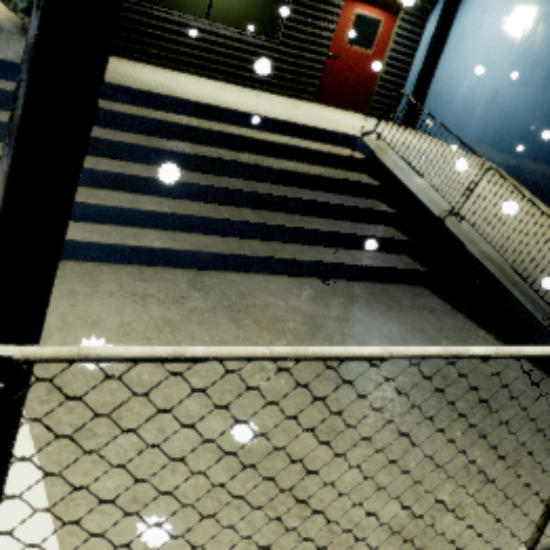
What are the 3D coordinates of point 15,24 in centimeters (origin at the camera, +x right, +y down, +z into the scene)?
(-465, -453, 1143)

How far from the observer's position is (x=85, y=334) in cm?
580

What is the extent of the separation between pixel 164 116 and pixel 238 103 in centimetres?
174

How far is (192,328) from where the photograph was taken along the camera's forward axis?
6.48 meters

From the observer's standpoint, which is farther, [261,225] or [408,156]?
[408,156]

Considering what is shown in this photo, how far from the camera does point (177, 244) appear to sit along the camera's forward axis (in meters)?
7.64

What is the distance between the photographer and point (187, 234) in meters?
8.05

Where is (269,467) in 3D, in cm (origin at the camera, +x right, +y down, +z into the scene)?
(-4, 131, 500)

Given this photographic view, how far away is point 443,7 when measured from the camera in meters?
13.7

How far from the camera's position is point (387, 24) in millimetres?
13645

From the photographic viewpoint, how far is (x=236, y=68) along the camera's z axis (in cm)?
1241

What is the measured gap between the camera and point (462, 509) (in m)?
5.27

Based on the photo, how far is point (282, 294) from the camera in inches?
310

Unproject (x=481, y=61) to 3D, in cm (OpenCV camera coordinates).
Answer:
(427, -443, 1337)

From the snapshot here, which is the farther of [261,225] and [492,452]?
[261,225]

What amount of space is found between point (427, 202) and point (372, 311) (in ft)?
8.07

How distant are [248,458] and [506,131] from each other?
1002 centimetres

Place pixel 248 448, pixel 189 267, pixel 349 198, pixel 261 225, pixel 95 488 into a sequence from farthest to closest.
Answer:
pixel 349 198, pixel 261 225, pixel 189 267, pixel 248 448, pixel 95 488

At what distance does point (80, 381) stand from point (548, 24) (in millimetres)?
10994

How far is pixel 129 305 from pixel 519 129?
9.13m

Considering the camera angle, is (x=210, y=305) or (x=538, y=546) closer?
(x=538, y=546)

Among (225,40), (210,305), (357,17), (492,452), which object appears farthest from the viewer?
(357,17)

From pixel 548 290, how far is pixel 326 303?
276 centimetres
